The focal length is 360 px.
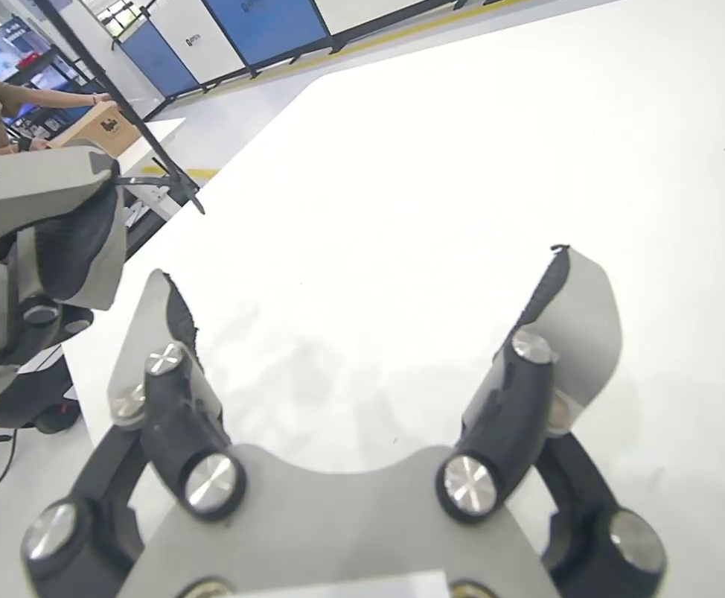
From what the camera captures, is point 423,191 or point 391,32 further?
point 391,32

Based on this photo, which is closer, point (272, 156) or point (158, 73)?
point (272, 156)

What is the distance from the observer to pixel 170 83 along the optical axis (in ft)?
12.746

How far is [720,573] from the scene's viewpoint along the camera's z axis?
0.119 meters

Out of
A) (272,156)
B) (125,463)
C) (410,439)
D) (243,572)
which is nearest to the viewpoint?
(243,572)

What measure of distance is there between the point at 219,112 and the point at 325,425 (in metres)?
3.676

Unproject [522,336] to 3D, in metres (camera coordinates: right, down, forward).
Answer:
(0.038, 0.008, 0.082)

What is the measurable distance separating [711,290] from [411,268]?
147mm

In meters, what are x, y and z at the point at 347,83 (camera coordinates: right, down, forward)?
(-0.021, -0.343, 0.488)

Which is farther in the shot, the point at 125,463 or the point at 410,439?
the point at 410,439

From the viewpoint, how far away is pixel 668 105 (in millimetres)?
211

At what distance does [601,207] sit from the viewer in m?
0.198

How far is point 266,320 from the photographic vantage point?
0.274 m

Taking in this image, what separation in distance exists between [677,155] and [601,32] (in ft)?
0.604

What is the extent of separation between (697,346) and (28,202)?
246mm

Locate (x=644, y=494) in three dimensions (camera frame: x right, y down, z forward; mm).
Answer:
(102, 69, 135)

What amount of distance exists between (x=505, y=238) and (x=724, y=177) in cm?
11.0

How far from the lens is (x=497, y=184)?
0.793 ft

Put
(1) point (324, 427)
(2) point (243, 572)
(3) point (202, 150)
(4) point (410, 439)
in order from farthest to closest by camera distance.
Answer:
(3) point (202, 150) > (1) point (324, 427) > (4) point (410, 439) > (2) point (243, 572)

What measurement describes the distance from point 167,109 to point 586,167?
5310mm

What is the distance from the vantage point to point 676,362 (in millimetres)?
149

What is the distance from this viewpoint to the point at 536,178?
0.229m

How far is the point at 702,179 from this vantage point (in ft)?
0.589
